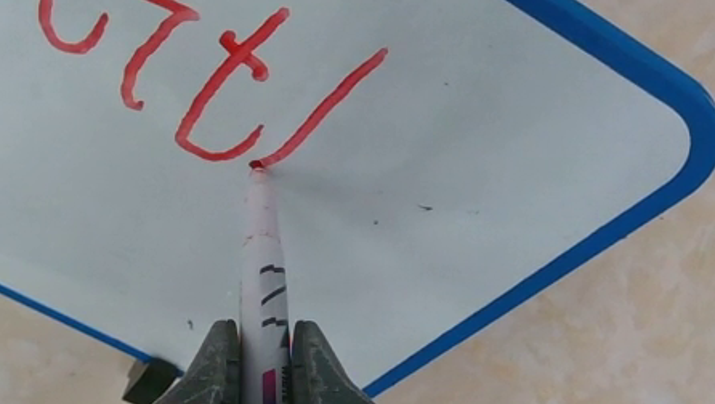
Distance from camera: which is greater, the whiteboard seen at (13, 186) or the white marker seen at (262, 252)? Answer: Checking the whiteboard seen at (13, 186) against the white marker seen at (262, 252), the farther from the camera turns out to be the whiteboard.
From the camera, how far is the point at (93, 109) in centimetres? Round it. Answer: Relative to the camera, the point at (93, 109) sits at a depth of 18 cm.
Taking the point at (622, 106) as the closer one, how much farther is the point at (712, 85) in centimetres? Round it. Answer: The point at (712, 85) is farther from the camera than the point at (622, 106) by 21 cm.
Estimate how far the whiteboard seen at (13, 186) lies from the white marker seen at (262, 252) in the physical scene. Use centimetres. Round it. Answer: Taking depth into account, the white marker seen at (262, 252) and the whiteboard seen at (13, 186) are 11 cm apart.
Estimate how far from the lens the point at (157, 326) is. Use centimetres. Round it. Answer: The distance from the camera to the point at (157, 326) comes out to 25 cm.
Please verify whether the lens is less than 30 cm from the point at (669, 79). Answer: Yes
